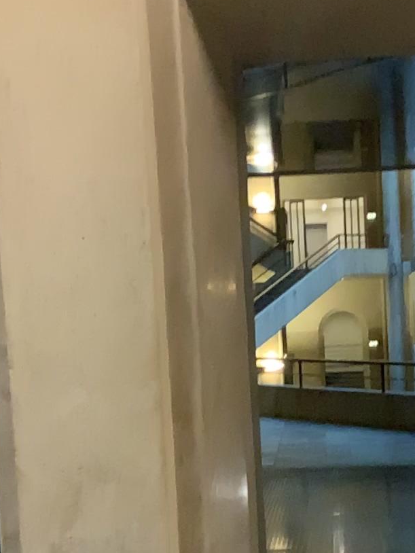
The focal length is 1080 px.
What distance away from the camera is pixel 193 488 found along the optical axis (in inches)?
158

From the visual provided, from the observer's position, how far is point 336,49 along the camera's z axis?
15.0 feet

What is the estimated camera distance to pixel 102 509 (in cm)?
384

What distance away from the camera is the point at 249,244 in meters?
4.55

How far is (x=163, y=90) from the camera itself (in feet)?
13.1

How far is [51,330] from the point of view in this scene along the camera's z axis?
12.7ft

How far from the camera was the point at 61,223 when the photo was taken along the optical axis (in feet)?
12.6

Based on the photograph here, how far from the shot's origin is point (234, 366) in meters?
4.43

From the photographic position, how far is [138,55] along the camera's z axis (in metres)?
3.86
